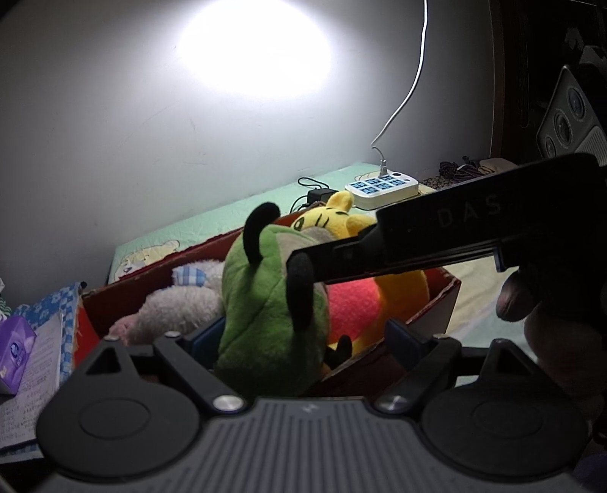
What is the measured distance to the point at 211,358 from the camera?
11.1cm

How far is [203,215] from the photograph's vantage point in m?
0.653

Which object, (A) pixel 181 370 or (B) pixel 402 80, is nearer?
(A) pixel 181 370

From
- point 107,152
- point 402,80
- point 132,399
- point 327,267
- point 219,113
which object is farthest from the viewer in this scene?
point 402,80

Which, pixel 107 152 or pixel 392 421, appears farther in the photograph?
pixel 107 152

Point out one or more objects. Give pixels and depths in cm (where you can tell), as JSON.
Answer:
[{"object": "whitish plush", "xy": [178, 307], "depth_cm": 15.7}, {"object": "purple tissue pack", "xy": [15, 353]}, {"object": "dark speaker", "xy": [569, 125]}, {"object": "red box", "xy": [436, 300], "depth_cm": 17.9}, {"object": "white power strip", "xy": [381, 188], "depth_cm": 59.7}]

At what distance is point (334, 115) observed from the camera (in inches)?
28.88

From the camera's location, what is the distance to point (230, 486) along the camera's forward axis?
34mm

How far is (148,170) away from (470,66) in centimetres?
130.7

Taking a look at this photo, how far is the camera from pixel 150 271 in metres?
0.240

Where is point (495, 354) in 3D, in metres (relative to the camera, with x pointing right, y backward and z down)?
(0.059, -0.073, 0.033)

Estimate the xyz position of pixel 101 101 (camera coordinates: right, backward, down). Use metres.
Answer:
(-0.452, -0.412, -0.322)

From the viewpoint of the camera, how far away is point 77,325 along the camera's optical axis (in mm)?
175

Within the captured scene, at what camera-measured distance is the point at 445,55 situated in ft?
2.700

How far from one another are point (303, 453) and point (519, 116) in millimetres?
1820

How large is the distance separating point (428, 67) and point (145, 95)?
928 millimetres

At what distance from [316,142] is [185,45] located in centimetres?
43.9

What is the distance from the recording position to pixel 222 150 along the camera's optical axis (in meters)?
0.623
